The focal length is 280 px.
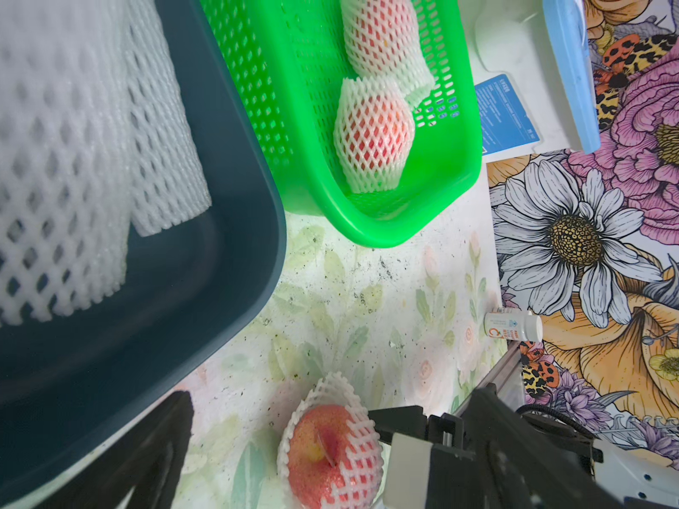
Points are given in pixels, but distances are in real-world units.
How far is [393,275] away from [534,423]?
0.952ft

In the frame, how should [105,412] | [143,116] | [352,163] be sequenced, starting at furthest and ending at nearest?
1. [352,163]
2. [143,116]
3. [105,412]

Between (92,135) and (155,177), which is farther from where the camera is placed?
(155,177)

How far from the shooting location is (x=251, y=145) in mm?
145

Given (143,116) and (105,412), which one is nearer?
(105,412)

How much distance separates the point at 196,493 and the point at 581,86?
491 mm

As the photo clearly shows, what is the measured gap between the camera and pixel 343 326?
27.6 centimetres

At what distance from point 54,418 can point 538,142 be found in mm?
589

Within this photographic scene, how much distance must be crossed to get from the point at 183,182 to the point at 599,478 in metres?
0.383

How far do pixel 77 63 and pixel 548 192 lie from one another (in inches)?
30.03

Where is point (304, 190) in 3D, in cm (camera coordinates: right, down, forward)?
(-2.0, -3.4, 16.0)

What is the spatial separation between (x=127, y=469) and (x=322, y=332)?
193 mm

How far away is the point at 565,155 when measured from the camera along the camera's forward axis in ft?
1.968

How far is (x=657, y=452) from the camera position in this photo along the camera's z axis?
553mm

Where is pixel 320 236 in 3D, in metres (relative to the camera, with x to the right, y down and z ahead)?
(-0.018, -0.016, 0.263)

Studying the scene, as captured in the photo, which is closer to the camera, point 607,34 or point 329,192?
point 329,192

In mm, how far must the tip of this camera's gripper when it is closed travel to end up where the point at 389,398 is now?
251

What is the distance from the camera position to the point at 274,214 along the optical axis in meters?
0.152

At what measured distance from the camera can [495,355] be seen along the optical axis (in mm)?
569

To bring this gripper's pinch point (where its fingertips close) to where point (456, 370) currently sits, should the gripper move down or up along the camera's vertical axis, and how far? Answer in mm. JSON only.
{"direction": "down", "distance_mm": 116}

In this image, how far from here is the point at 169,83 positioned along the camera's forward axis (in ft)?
0.450

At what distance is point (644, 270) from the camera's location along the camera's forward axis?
53.8 cm

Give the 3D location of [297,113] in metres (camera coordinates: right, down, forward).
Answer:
(-0.019, -0.060, 0.128)

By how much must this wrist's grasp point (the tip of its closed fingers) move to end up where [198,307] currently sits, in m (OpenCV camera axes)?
(-0.078, -0.020, 0.065)

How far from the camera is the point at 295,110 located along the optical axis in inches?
5.04

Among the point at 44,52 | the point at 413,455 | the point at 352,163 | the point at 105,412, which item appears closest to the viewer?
the point at 44,52

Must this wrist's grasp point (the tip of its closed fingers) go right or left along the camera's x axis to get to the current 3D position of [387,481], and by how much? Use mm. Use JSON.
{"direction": "right", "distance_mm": 25}
